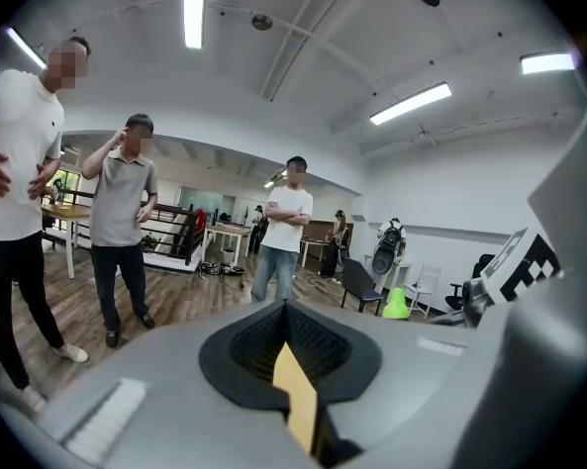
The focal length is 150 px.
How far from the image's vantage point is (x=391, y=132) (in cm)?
248.7

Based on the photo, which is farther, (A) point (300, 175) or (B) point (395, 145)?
(B) point (395, 145)

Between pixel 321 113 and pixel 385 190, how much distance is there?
232.1 centimetres

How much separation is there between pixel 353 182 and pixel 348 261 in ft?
8.195

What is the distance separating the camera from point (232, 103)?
2.052m

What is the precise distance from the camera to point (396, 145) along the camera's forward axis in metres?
2.668

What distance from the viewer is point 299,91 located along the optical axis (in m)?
2.151

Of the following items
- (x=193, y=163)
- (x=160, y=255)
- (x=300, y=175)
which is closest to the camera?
(x=300, y=175)

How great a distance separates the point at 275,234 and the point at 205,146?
7.336 feet

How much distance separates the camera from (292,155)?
2718mm

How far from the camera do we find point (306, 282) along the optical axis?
3.084 m

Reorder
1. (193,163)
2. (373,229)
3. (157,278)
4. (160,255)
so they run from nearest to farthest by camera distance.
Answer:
(157,278), (160,255), (373,229), (193,163)

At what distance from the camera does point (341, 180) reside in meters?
3.279

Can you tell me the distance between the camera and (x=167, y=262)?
2151mm

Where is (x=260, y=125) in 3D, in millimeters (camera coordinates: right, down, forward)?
(-597, -2047, 2360)

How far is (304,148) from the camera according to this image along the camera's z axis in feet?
9.178

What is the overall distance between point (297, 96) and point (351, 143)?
1.776m

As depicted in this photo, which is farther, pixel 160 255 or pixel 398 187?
pixel 398 187

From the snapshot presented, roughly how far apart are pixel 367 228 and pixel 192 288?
12.923 feet

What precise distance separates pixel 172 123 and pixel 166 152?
3696mm

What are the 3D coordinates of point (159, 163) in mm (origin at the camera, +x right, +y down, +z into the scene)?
(-4923, -2587, 4010)

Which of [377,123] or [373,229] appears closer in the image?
[377,123]

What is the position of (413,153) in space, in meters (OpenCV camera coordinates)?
(2.694, -1.765, 2.581)
